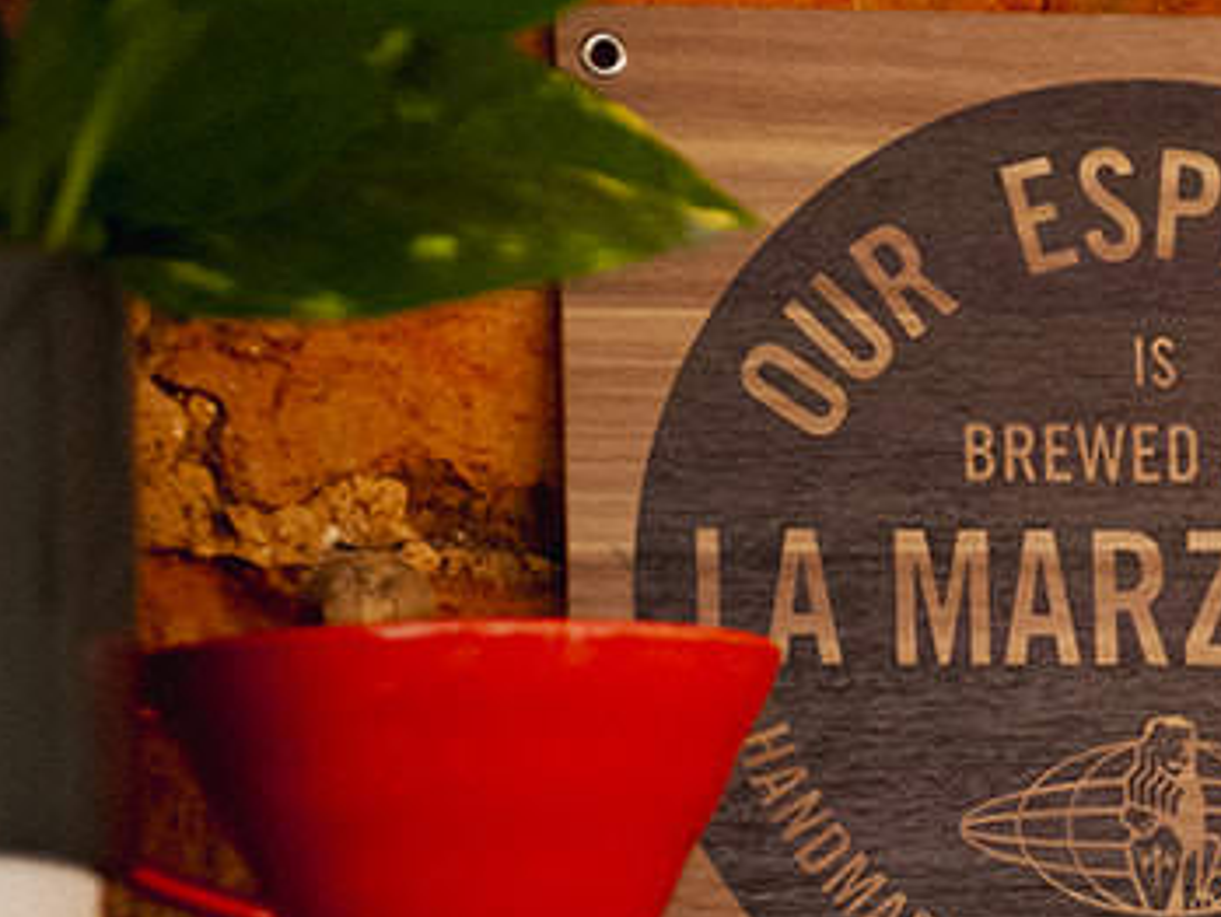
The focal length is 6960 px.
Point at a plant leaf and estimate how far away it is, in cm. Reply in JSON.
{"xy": [449, 201], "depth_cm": 124.9}
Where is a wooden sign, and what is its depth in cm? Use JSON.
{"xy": [1198, 589], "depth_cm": 147.2}
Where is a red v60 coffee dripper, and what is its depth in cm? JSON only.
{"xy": [460, 859], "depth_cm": 130.9}
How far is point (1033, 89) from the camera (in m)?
1.491
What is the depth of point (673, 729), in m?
1.310
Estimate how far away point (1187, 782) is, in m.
1.465
